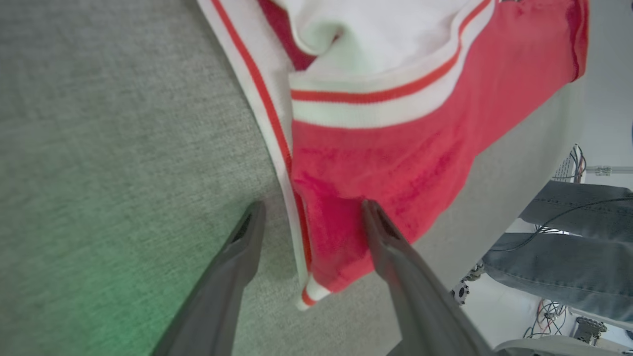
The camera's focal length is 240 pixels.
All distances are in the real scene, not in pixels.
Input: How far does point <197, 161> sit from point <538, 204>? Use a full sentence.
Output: distance from point <538, 204> to point <197, 161> is roughly 105.5 centimeters
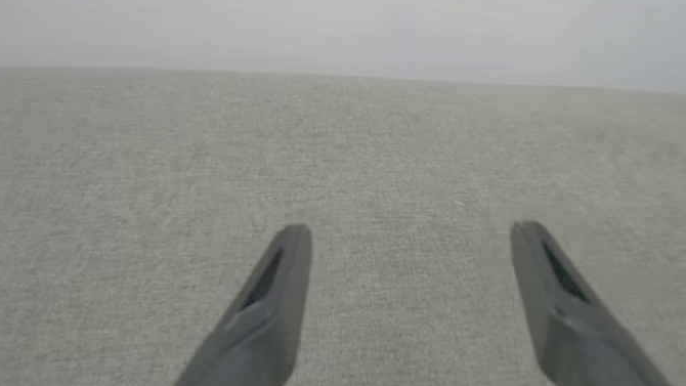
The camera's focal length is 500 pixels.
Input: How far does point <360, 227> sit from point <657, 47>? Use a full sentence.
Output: distance from point <657, 47> to point <360, 227> is roughly 53.3 centimeters
